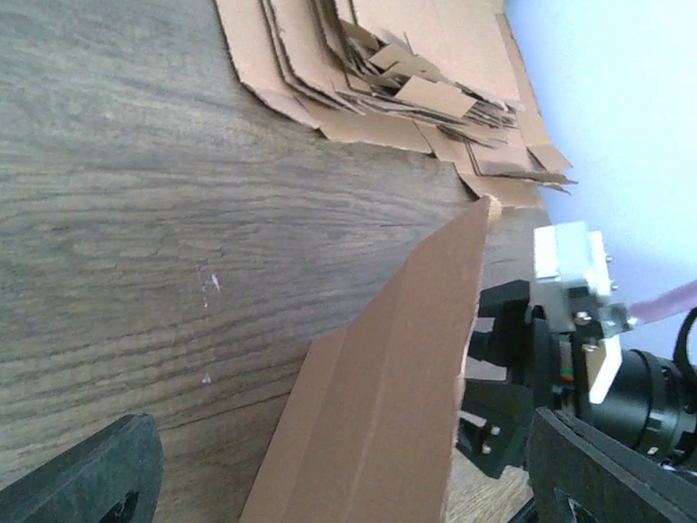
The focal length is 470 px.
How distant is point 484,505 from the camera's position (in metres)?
0.42

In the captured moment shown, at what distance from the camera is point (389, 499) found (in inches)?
5.66

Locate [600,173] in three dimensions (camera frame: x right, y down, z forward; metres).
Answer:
(0.405, -0.142, 0.748)

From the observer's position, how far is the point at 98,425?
0.23 meters

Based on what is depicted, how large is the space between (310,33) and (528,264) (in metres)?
0.41

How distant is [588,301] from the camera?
20.0 centimetres

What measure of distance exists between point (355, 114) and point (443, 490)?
0.39m

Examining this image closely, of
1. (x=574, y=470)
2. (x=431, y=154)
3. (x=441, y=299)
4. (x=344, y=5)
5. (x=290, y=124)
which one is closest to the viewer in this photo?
(x=574, y=470)

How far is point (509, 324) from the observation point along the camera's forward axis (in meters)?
0.29

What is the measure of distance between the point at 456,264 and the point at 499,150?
54.9 centimetres

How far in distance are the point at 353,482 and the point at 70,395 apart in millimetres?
154

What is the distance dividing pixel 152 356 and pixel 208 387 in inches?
1.54

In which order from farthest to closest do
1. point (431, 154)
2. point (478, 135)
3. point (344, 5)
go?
point (478, 135) > point (431, 154) > point (344, 5)

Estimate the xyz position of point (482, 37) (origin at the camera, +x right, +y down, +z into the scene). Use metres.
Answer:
(0.193, -0.324, 0.673)

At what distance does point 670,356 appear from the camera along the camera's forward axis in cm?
69.5

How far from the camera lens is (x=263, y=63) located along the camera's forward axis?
1.312 ft

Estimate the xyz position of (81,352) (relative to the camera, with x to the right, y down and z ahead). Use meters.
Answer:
(-0.140, 0.047, 0.238)

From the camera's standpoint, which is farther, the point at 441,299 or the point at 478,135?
the point at 478,135

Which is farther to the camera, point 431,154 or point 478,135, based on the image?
point 478,135

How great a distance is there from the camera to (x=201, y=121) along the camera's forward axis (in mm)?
341

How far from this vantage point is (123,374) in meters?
0.25

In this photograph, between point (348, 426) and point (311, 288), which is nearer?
point (348, 426)

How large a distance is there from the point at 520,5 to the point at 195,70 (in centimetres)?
70.2
